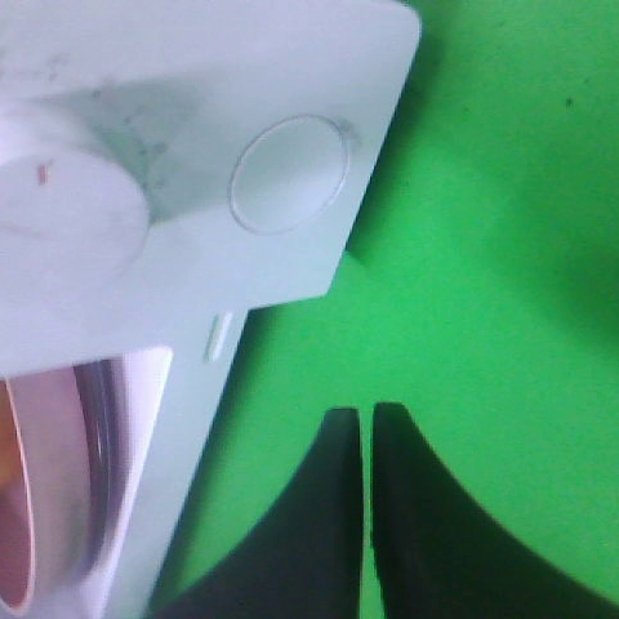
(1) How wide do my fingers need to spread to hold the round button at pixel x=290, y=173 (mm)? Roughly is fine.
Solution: 33
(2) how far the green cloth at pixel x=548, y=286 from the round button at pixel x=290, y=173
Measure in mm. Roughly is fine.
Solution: 73
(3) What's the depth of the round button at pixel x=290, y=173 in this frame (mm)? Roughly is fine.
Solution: 157
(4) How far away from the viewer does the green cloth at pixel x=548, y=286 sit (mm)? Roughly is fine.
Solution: 169
